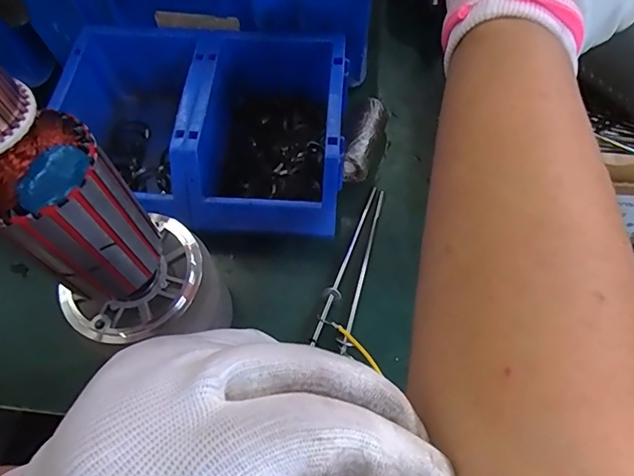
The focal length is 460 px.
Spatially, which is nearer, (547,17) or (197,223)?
(547,17)

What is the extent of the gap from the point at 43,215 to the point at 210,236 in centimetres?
17.8

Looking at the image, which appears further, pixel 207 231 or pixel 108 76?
pixel 108 76

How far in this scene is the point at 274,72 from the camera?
383 millimetres

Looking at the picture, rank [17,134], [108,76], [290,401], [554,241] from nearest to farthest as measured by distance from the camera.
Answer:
1. [290,401]
2. [554,241]
3. [17,134]
4. [108,76]

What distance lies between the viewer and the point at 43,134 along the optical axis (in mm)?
159

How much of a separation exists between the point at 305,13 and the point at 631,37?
237mm

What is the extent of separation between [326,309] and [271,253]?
61mm

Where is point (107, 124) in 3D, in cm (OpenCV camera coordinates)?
(-18.4, -10.0, 40.4)

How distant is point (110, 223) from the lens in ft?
0.63

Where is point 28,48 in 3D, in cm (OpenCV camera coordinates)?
(-26.1, -17.2, 41.8)

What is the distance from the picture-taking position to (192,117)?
331 millimetres

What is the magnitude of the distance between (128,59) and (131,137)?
6.6 cm

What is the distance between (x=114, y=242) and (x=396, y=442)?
0.490 feet

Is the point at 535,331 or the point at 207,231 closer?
the point at 535,331

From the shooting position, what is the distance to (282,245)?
0.35m

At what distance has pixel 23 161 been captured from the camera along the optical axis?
157 millimetres

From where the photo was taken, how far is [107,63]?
0.39 metres

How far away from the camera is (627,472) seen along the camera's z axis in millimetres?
94

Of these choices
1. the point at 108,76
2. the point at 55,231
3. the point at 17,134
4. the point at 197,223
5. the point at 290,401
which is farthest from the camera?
the point at 108,76

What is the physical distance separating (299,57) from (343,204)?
126mm

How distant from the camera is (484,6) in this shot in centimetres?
18.7

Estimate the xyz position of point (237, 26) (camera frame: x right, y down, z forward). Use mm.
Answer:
(-66, -175, 380)
